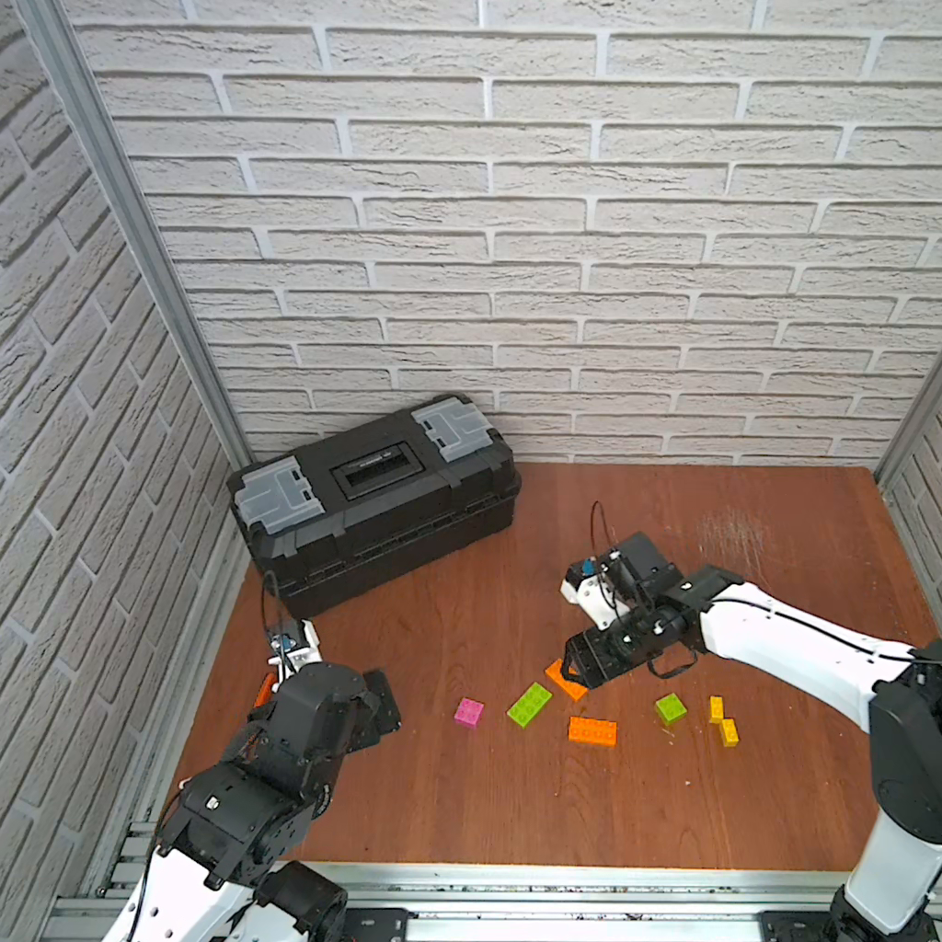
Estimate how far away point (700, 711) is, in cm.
93.8
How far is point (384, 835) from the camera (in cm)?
83.5
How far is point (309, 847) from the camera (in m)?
0.828
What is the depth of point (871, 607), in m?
1.061
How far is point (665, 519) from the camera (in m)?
1.169
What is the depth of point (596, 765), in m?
0.891
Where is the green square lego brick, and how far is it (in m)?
(671, 709), 0.927 m
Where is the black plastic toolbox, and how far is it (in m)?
(329, 535), 0.926 m
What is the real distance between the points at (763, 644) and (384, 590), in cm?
65.7
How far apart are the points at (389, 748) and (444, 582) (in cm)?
28.3
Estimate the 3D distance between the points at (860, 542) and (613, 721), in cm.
55.7
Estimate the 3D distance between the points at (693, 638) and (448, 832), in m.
0.422
